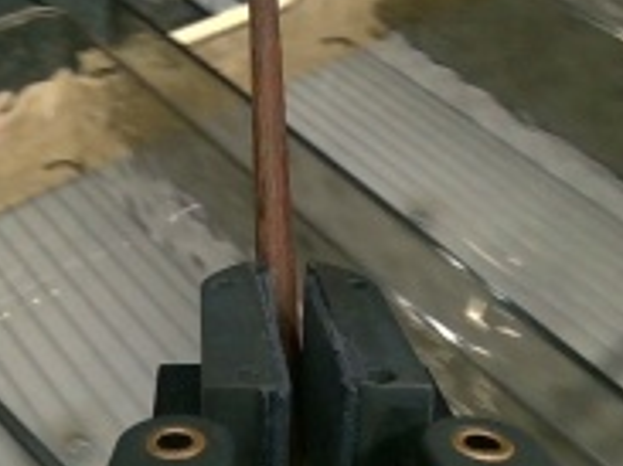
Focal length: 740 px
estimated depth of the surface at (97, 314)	10.7 inches
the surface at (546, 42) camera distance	13.9 inches
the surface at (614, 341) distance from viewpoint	11.8 inches
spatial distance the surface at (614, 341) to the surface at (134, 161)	8.1 inches
